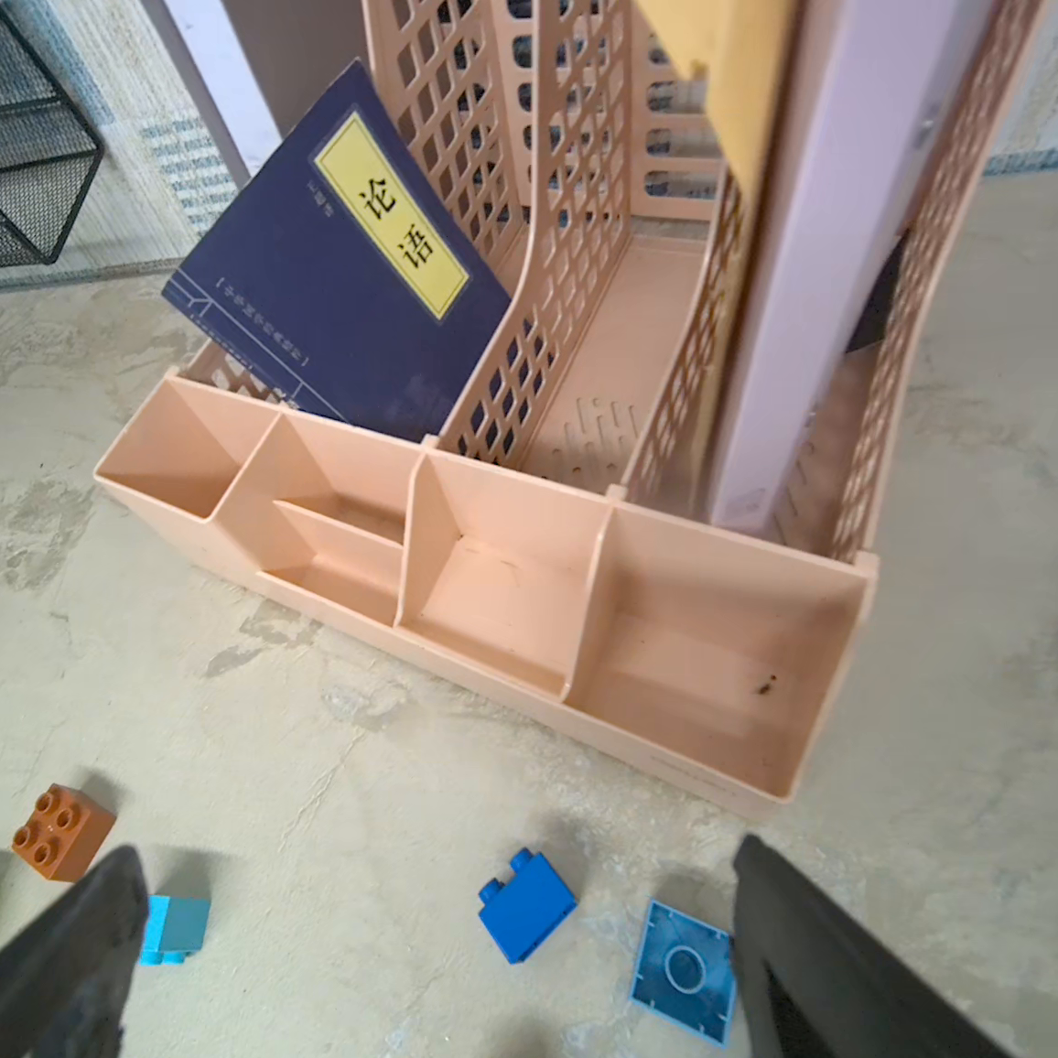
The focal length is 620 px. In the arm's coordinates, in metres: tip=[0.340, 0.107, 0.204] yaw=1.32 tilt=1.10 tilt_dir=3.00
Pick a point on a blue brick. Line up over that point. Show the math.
Blue brick: at (526, 902)
Spot straight below the gripper: (543, 972)
Gap right in the image ≈ -0.002 m
Gap up in the image ≈ 0.018 m
Image right, in the arm's axes = (cos(yaw), sin(yaw)) = (cos(1.32), sin(1.32)) = (0.248, 0.969)
Image up, in the arm's axes = (-sin(yaw), cos(yaw)) = (-0.969, 0.248)
Move = gap right * image right + gap up * image up = -0.002 * (0.248, 0.969) + 0.018 * (-0.969, 0.248) = (-0.018, 0.003) m
Target = tip + move = (0.340, 0.107) + (-0.018, 0.003) = (0.322, 0.110) m
Distance to move = sqrt((-0.018)^2 + 0.003^2) = 0.018 m
Lined up before moving (within 0.02 m)? 0.018 < 0.02, so yes
